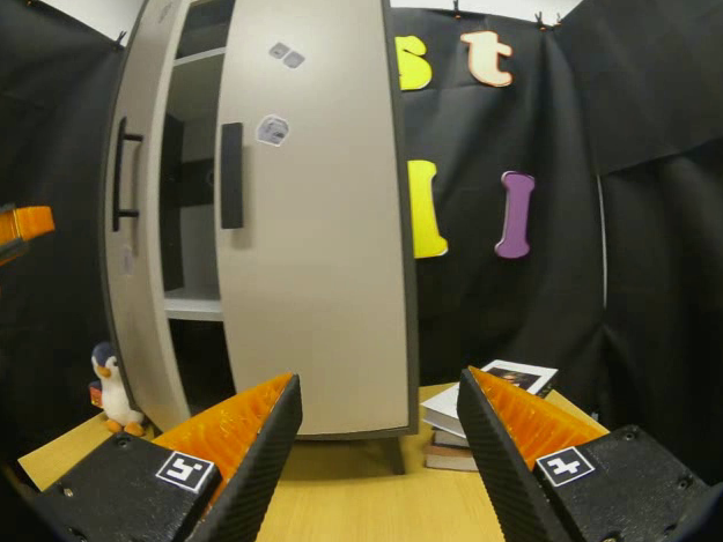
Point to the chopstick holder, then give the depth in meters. The camera can't see the chopstick holder from here.
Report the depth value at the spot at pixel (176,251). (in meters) 0.753 metres
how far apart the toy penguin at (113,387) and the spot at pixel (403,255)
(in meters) 0.588 metres
